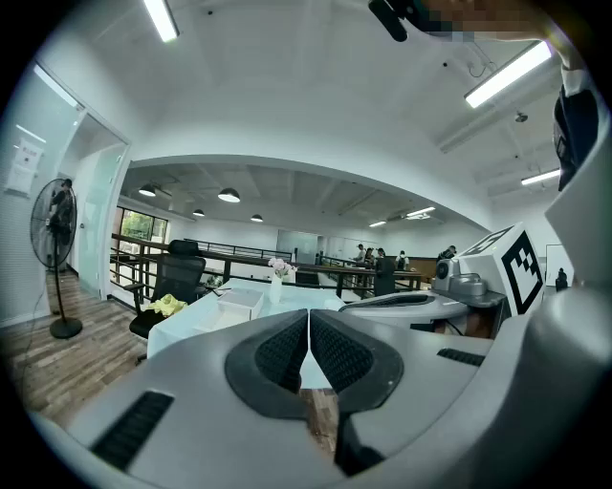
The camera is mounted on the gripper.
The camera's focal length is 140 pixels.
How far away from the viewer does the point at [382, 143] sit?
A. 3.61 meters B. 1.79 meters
B. 1.79 meters
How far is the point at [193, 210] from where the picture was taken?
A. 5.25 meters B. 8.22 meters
A. 5.25 meters
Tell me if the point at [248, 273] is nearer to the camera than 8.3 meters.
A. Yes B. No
A. Yes
